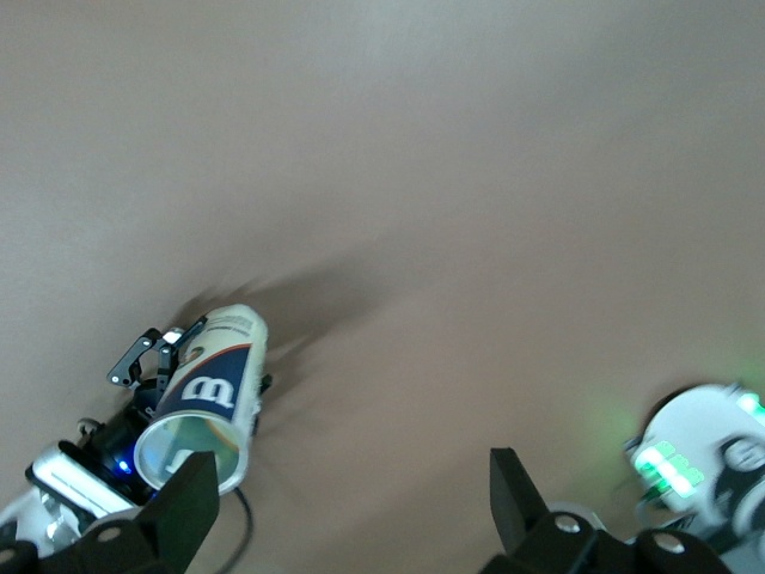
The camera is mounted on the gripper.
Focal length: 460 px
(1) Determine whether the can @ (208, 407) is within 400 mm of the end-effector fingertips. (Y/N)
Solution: Y
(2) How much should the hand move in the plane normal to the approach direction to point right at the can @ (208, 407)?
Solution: 114 mm to the left / 44 mm down
